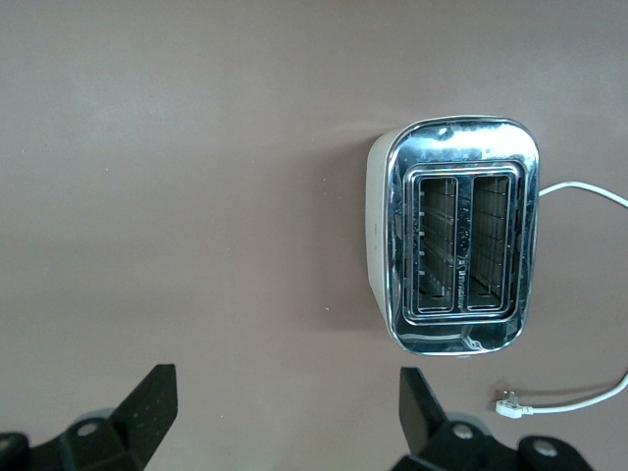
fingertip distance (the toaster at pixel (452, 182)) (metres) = 0.288
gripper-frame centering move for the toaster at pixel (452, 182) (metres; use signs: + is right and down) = (0.151, -0.089)
